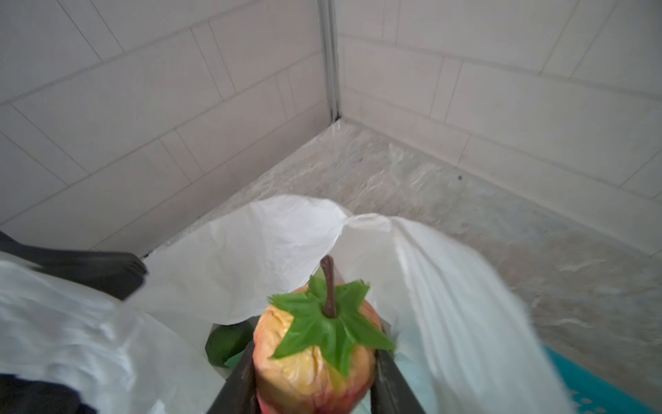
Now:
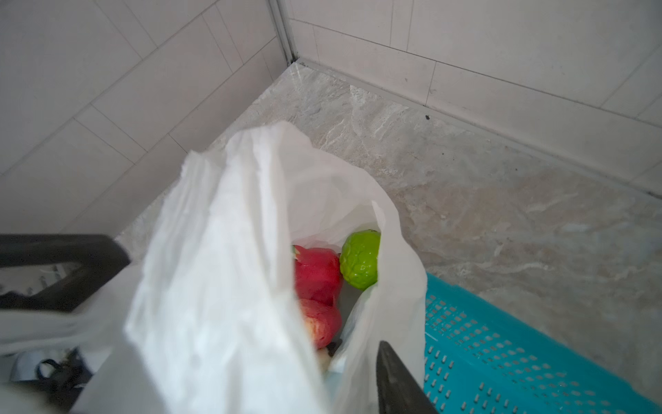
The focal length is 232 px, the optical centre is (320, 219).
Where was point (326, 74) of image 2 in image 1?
[367, 132]
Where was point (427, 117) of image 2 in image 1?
[460, 177]
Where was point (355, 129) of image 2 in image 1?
[393, 180]
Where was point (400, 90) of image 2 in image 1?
[436, 153]
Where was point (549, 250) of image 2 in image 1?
[585, 308]
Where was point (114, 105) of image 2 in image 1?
[192, 132]
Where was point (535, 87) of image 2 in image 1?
[561, 164]
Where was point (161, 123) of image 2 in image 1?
[222, 153]
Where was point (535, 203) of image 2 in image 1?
[566, 263]
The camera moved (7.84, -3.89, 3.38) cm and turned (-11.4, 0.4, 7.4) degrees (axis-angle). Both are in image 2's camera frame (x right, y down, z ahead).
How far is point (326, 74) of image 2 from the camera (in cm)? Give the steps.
Match in image 1: (367, 132)
Lens distortion: small, but non-square pixels can throw off triangulation
Estimated depth: about 56.8 cm
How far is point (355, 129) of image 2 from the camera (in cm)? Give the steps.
Match in image 1: (393, 180)
Lens distortion: small
Without the rotation = (393, 180) rotated by (11.4, -0.4, -7.4) degrees = (387, 121)
Disparity in x = 387 - 355 = 32 px
Pixels from centre = 387 - 320 = 67 px
Depth = (focal length * move right - pixels from centre * move ahead) / disparity = (232 * 7.84 - 67 * 3.38) / 32 = (1818.88 - 226.46) / 32 = 1592.42 / 32 = 49.8 cm
